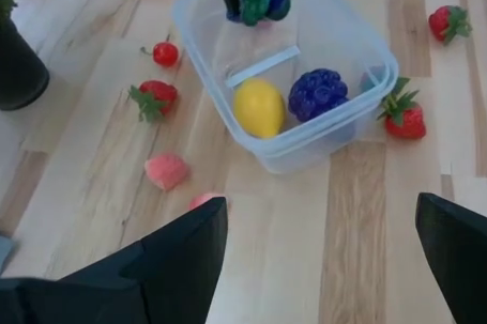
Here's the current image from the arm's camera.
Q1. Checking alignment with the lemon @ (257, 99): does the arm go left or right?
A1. left

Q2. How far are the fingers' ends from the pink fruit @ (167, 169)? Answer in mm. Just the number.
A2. 209

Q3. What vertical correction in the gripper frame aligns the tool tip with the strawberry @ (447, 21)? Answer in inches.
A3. up by 2.3

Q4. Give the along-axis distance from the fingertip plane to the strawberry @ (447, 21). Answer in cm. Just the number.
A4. 25.4

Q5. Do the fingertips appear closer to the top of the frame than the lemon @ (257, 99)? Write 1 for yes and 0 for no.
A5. 0

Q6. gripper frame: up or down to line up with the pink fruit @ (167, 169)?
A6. down

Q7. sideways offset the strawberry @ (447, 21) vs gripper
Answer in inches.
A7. right by 5.5

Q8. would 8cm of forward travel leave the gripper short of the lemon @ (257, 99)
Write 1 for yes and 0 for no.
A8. 1

